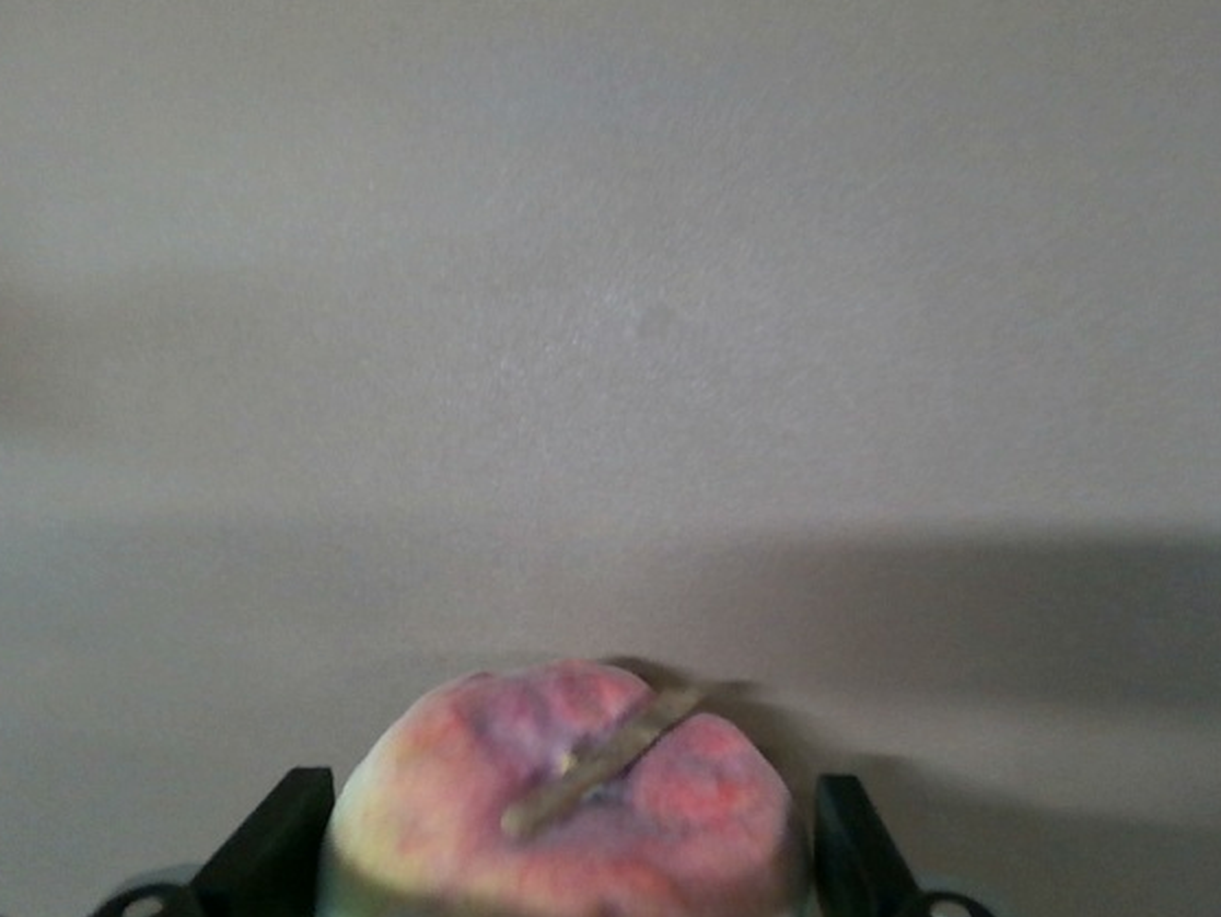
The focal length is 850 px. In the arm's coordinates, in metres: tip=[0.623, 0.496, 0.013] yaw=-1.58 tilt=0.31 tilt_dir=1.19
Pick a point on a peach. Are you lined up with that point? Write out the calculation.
Peach: at (659, 898)
Going straight down, the gripper lands at: (582, 795)
Gap right in the picture ≈ 0.026 m
Gap up in the picture ≈ 0.001 m
Picture right, in the arm's axes = (cos(yaw), sin(yaw)) = (cos(-1.58), sin(-1.58)) = (-0.009, -1.000)
Picture up, in the arm's axes = (-sin(yaw), cos(yaw)) = (1.000, -0.009)
Move = gap right · picture right + gap up · picture up = 0.026 · (-0.009, -1.000) + 0.001 · (1.000, -0.009) = (0.001, -0.026) m
Goal = tip + move = (0.623, 0.496) + (0.001, -0.026) = (0.624, 0.470) m
Distance to move = √(0.001² + (-0.026)²) = 0.026 m
Lined up (within 0.02 m)? 0.026 ≥ 0.02, so no
